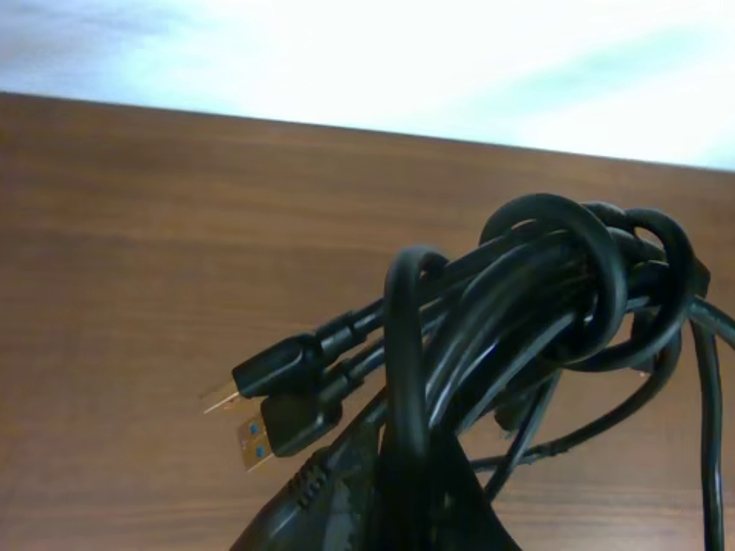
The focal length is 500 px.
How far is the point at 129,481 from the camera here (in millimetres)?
451

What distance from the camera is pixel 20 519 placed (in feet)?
1.431

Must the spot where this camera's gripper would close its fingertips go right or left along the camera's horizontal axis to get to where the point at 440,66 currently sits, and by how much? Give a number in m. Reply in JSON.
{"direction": "right", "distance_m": 0.062}

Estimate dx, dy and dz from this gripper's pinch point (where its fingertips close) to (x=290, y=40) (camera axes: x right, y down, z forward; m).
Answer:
(-0.076, -0.245, 0.358)

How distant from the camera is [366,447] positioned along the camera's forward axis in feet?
0.267

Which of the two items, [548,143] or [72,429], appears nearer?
[72,429]

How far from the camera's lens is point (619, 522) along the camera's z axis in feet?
1.559

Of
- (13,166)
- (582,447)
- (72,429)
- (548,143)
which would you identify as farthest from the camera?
(548,143)

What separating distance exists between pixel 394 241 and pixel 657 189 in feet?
1.154

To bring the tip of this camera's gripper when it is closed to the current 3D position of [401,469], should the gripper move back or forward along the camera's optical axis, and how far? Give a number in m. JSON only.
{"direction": "back", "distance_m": 0.021}

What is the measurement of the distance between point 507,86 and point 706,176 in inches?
13.17

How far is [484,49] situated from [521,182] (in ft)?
0.600

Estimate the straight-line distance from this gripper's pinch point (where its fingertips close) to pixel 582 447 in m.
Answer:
0.476

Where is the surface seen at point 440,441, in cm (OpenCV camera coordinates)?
(1.2, 2.8, 8.3)

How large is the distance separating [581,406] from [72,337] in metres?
0.504

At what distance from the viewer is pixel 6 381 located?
46.6cm

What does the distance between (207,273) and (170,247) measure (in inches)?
1.80

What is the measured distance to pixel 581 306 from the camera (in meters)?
0.103

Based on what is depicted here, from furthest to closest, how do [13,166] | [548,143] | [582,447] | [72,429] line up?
[548,143], [13,166], [582,447], [72,429]

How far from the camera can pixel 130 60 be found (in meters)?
0.492

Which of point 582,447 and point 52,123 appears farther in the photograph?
point 52,123

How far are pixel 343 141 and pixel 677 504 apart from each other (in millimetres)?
531

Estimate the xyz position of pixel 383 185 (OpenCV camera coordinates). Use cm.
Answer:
(1.9, -10.1, 56.0)

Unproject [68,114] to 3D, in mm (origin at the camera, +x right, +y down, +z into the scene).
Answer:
(-311, -169, 548)

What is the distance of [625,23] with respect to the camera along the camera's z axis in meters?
0.404

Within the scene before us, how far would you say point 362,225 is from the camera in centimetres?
54.4
